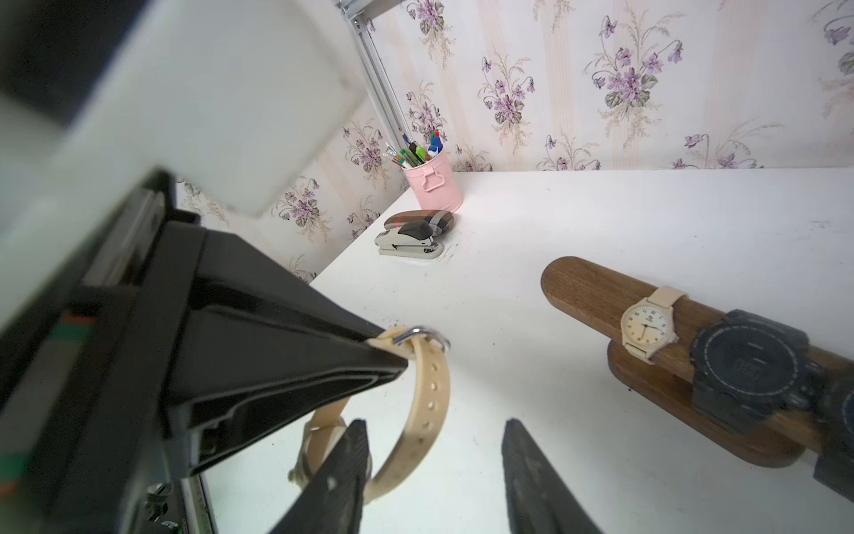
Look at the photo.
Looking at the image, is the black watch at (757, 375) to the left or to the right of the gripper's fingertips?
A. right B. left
A. right

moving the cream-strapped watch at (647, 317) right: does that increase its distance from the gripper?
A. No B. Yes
B. Yes

